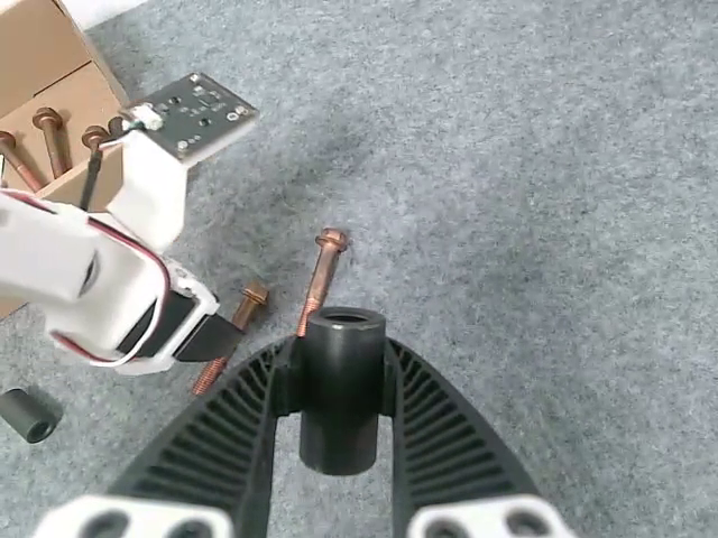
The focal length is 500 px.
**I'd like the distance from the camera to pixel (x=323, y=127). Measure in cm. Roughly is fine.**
Pixel (x=323, y=127) sits about 37 centimeters away.

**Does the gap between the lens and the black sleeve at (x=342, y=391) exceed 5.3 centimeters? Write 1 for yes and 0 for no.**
1

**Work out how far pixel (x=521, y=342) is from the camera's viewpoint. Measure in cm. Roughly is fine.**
Maybe 29 centimeters.

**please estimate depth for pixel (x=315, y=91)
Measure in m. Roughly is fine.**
Looks like 0.38 meters.

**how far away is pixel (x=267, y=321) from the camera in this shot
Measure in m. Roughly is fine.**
0.32 meters, roughly.

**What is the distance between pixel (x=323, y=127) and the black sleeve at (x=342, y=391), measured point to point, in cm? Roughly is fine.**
About 28 centimeters.

